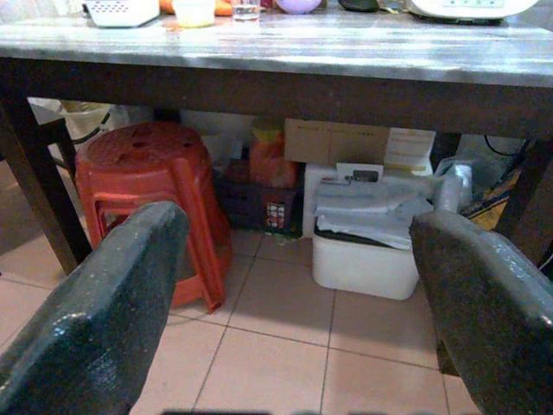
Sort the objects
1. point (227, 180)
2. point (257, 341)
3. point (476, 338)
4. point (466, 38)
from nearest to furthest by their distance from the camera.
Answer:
point (476, 338) < point (466, 38) < point (257, 341) < point (227, 180)

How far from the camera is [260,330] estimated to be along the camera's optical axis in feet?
3.077

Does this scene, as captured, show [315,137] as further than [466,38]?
Yes

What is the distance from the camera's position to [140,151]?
812 mm

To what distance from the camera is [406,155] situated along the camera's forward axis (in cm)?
103.7

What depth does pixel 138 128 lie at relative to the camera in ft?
2.989

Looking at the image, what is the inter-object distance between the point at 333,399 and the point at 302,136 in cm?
68.9

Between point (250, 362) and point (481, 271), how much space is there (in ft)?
2.927

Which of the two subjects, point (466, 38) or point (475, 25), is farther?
point (475, 25)

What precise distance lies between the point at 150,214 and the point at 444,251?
7.2 centimetres

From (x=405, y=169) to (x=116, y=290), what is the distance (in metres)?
1.085

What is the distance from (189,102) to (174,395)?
661 millimetres

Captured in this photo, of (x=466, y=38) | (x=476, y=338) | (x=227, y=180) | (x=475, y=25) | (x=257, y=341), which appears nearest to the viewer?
(x=476, y=338)

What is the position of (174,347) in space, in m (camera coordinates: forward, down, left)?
(0.902, 0.375, 0.264)

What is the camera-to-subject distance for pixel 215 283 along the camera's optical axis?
3.091ft

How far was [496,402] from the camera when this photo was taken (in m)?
0.068

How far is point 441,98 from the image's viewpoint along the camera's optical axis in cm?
47.0

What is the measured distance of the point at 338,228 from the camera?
897mm

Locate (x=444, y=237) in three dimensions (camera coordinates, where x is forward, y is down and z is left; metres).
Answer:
(0.086, 0.009, -0.041)

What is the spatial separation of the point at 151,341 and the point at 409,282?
38.22 inches

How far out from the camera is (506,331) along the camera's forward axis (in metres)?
0.065

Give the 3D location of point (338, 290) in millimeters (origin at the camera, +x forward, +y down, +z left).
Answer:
(1039, 259, -180)

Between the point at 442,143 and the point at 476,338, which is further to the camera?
the point at 442,143
